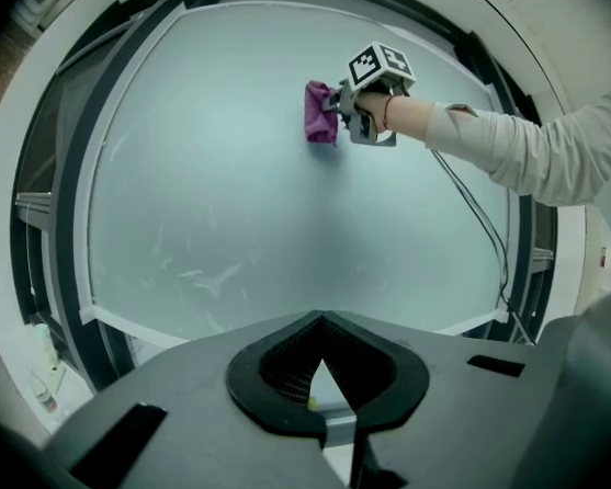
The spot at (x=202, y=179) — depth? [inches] 12.8 inches.
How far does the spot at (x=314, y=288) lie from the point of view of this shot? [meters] 0.371 meters.
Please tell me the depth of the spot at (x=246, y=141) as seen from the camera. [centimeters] 32.5 centimeters.
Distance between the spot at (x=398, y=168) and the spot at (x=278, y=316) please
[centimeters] 47.2 centimeters.
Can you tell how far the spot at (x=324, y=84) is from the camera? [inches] 9.9 inches.
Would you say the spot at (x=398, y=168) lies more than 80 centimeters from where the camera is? No.
